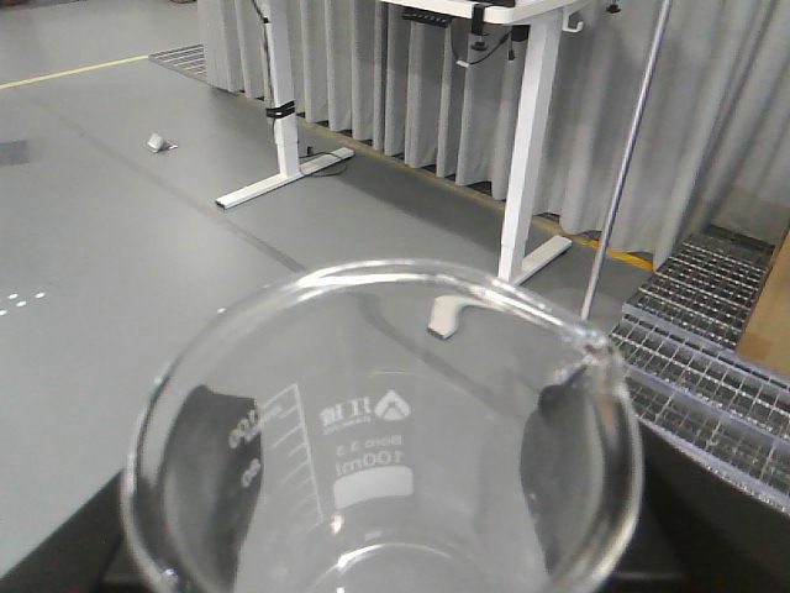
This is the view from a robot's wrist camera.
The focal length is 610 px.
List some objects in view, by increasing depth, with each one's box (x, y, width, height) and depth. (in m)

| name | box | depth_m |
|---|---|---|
| metal grate | [628, 371, 162, 143] | 1.201 |
| brown cardboard box | [737, 233, 53, 143] | 1.272 |
| metal grate | [612, 313, 178, 126] | 1.342 |
| white table frame | [216, 0, 373, 284] | 1.384 |
| metal grate | [628, 235, 141, 113] | 1.557 |
| white curtain | [289, 0, 501, 263] | 1.716 |

